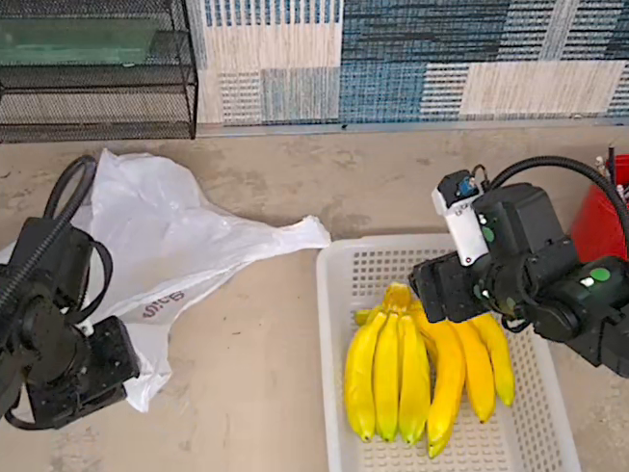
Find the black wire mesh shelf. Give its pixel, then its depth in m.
(79, 31), 1.060 m
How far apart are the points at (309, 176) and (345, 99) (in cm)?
16.0
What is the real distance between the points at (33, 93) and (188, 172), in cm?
33.2
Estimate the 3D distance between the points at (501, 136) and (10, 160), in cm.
83.0
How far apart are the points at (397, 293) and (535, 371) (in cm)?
18.4
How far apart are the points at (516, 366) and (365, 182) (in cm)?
39.4
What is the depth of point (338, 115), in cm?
126.2
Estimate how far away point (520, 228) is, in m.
0.632
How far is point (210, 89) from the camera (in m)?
1.206
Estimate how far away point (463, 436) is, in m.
0.893
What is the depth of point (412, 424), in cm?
81.8
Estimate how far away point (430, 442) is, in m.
0.843
